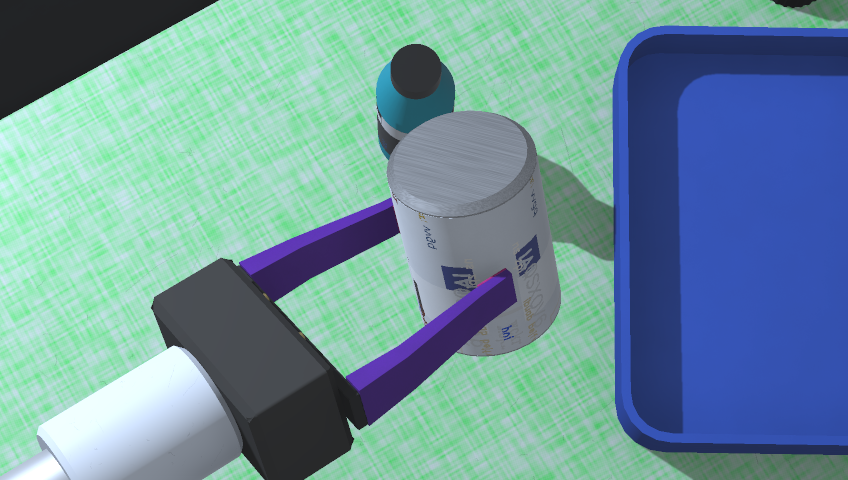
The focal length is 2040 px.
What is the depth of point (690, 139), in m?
1.32
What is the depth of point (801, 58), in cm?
133.4
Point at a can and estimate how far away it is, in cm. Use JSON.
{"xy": [476, 222], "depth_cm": 97.3}
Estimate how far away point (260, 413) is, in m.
0.93
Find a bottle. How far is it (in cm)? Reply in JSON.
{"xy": [411, 93], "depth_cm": 119.2}
